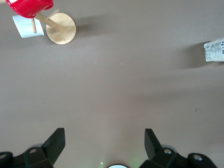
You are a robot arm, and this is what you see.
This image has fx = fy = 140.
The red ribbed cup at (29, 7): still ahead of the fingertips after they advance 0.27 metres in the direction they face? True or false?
false
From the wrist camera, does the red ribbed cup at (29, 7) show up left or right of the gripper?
left
